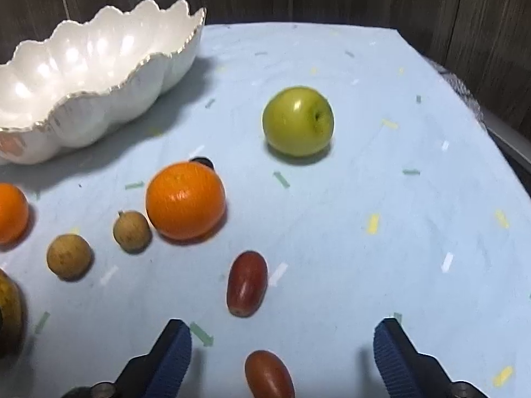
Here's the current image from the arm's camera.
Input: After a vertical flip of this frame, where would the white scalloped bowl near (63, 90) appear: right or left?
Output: Left.
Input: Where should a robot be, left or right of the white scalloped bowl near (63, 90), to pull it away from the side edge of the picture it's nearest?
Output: Right.
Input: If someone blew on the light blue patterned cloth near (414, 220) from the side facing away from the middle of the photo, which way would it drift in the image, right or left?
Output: Left.
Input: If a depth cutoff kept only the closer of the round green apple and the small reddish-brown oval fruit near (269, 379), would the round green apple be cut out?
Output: Yes.
